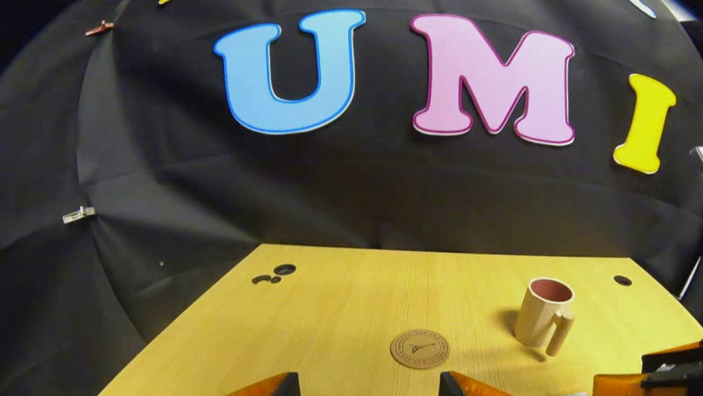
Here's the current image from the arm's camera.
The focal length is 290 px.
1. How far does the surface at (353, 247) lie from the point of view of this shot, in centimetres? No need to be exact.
71cm
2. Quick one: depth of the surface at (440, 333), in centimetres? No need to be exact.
38cm
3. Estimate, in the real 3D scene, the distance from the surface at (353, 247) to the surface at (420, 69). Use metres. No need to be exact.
0.49m
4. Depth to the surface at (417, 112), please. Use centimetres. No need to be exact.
55cm
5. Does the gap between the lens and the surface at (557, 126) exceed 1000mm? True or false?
false
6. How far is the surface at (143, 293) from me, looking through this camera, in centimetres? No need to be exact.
59cm
